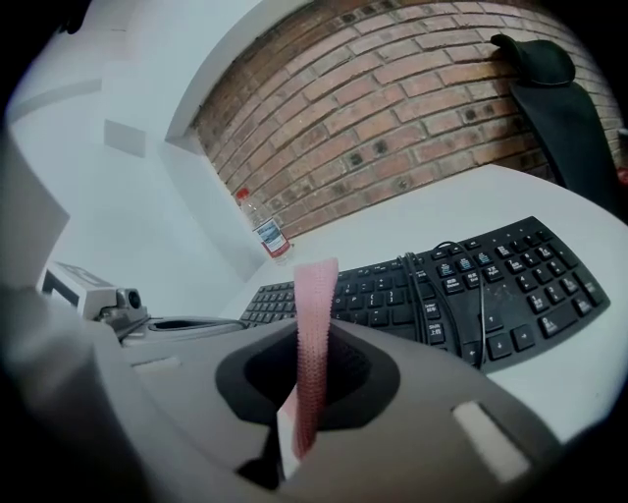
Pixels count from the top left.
Of pixel 251,241 and pixel 286,209, which is a longer way from the camera? Tell me briefly.
Looks like pixel 251,241.
Does pixel 432,218 or pixel 285,272 sit farther from the camera? Tell me briefly.
Pixel 285,272, it's more distant.
Could you estimate how far pixel 375,338 is from the camera? Tell me briefly.
2.6 inches.
I'd like the distance from the camera to pixel 246,335. Tell me briefly.
I'd estimate 2.6 inches.
